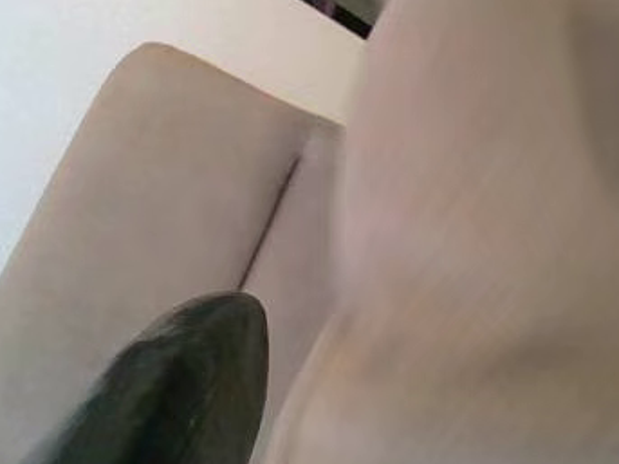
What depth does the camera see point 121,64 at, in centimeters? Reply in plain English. Approximately 88.2 cm.
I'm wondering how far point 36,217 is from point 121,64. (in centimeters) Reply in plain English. Estimated: 20.5 cm.
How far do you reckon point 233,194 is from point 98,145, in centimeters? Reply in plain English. It's about 15.3 cm.
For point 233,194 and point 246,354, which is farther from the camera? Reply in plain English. I think point 233,194.
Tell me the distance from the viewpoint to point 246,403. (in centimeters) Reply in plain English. About 9.7 cm from the camera.
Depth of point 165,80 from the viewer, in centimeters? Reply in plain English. The camera is 84.7 cm from point 165,80.
